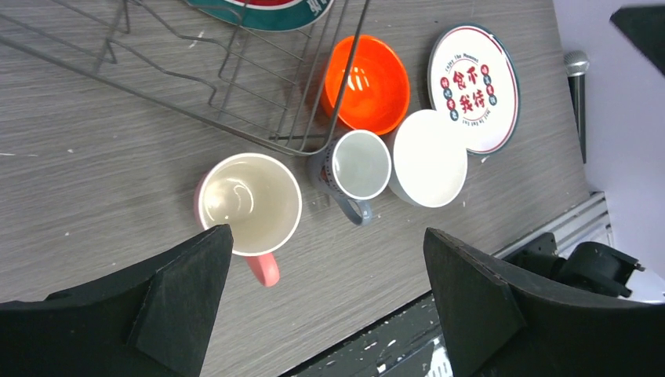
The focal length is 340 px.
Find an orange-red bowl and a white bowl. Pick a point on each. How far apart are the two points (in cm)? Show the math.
Orange-red bowl: at (377, 93), depth ≈ 41.0 cm
White bowl: at (426, 143), depth ≈ 42.9 cm
Difference in the image plane ≈ 8.6 cm
Depth difference = 42.9 − 41.0 = 1.9 cm
Straight-line distance = √(difference in the image plane² + depth difference²) = √(8.6² + 1.9²) = 8.8 cm
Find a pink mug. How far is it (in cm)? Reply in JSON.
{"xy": [248, 198], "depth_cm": 36.3}
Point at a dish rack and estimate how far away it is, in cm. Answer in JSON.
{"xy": [231, 75], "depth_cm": 36.2}
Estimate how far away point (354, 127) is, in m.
0.367
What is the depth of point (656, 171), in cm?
62.8
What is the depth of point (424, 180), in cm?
42.4
